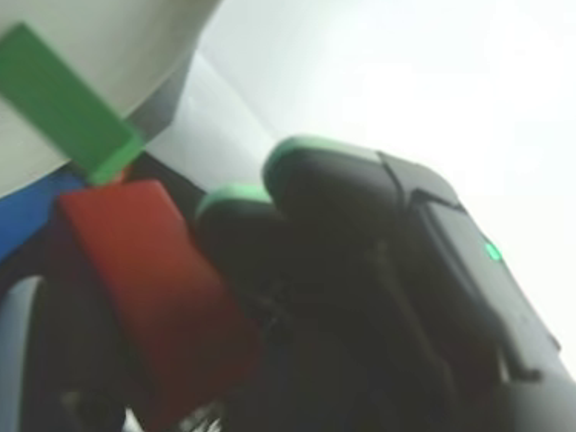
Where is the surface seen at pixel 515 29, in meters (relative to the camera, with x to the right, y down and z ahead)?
(0.135, -0.110, 0.305)

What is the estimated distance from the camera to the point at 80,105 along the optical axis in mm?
228

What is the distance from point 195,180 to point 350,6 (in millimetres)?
252

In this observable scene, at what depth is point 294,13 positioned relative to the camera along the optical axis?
1.267ft

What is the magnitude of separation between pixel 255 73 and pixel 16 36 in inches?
9.61

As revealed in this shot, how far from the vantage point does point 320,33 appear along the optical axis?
387 millimetres

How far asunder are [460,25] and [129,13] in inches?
7.48

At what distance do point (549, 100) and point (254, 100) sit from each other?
254 mm

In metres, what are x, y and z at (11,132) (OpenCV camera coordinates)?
(-0.132, -0.038, 0.270)

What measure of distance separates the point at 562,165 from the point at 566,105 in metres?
0.05

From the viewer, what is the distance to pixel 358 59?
38.4 centimetres

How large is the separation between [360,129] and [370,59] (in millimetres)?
69

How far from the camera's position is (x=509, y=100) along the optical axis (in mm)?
339

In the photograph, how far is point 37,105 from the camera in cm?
22.9

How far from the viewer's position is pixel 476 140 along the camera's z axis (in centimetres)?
37.7

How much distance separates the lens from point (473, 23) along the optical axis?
31.7 centimetres

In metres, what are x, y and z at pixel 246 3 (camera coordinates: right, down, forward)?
(-0.028, -0.152, 0.402)

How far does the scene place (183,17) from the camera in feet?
0.96
